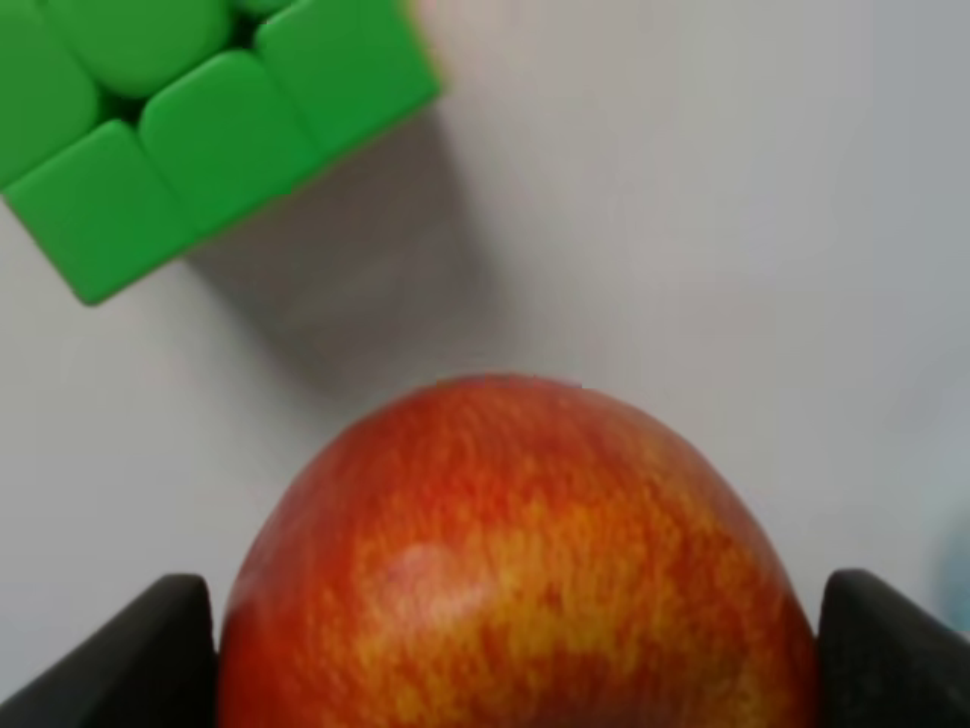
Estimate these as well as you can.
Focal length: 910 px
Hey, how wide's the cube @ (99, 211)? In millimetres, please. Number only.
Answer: 17
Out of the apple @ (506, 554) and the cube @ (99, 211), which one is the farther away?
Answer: cube
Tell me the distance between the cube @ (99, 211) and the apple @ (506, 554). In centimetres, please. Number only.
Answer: 6.5
